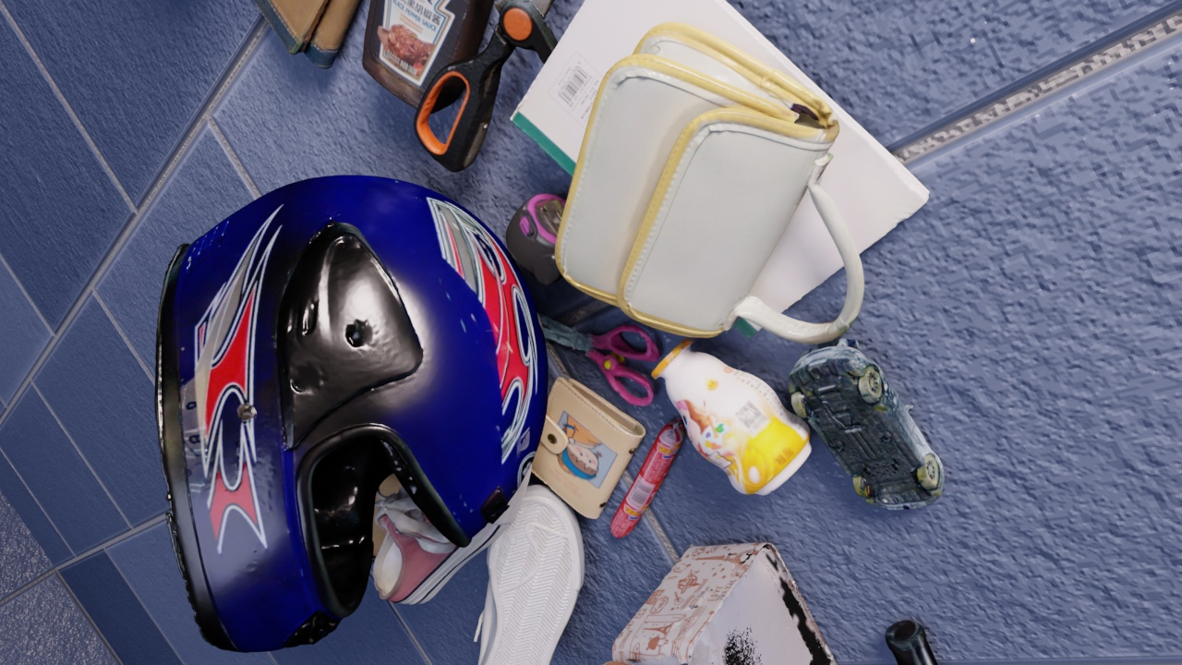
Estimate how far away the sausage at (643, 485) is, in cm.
66.2
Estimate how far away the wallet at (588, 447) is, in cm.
69.1
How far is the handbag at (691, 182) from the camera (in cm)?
46.9
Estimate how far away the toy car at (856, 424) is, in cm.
51.2
